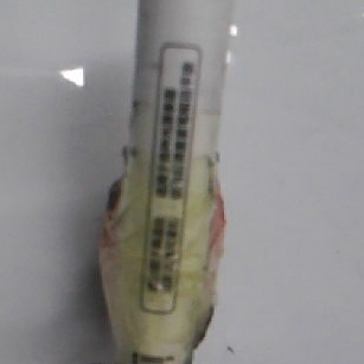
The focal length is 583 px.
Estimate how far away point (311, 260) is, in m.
0.15
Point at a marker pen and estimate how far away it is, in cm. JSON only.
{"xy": [166, 220], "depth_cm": 8.7}
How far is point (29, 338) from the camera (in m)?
0.14
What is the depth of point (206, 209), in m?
0.09
